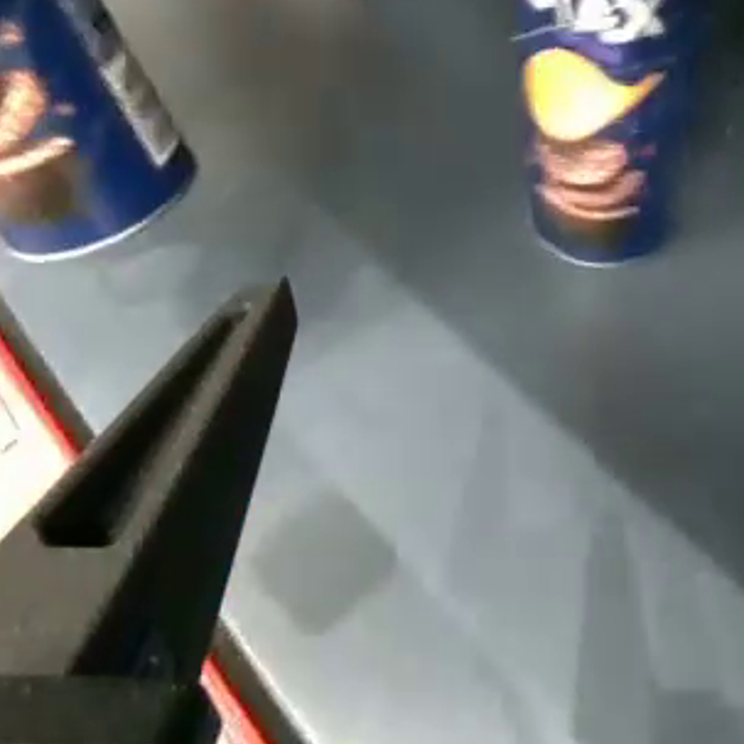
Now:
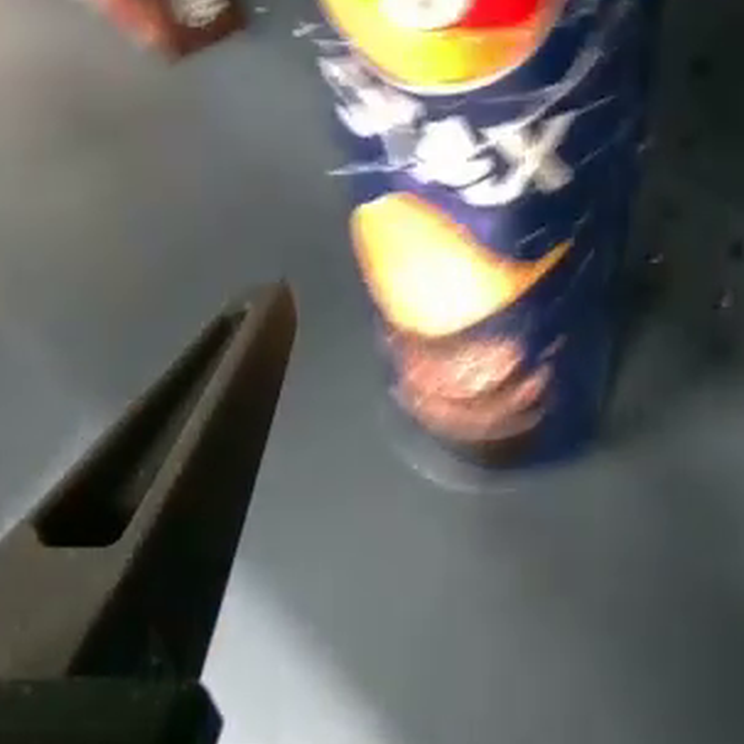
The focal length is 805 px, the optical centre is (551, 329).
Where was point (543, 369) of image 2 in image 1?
[638, 173]
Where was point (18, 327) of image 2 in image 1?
[270, 176]
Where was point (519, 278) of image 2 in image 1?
[629, 98]
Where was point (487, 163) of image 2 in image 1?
[616, 18]
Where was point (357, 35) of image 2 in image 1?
out of view
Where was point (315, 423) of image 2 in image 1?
[478, 237]
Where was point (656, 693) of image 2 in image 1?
[712, 395]
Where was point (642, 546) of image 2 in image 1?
[704, 313]
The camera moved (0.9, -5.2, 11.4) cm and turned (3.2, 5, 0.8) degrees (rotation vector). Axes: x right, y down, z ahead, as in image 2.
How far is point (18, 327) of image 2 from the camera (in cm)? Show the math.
Same point in image 1: (270, 176)
Lens distortion: small
With the camera's turn undone = (270, 176) rotated by (-3.2, -5, -0.8) degrees = (190, 222)
Disparity in x = 190 - 18 = 172 px
Pixels from centre = 190 - 551 = -361 px
Depth = (focal length * move right - pixels from centre * move ahead) / disparity = (805 * 0.9 - (-361) * 11.4) / 172 = (724.5 - (-4115.4)) / 172 = 4839.9 / 172 = 28.1 cm
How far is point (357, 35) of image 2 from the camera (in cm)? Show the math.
Same point in image 1: out of view, so can't triangulate
Depth ~ 13.6 cm
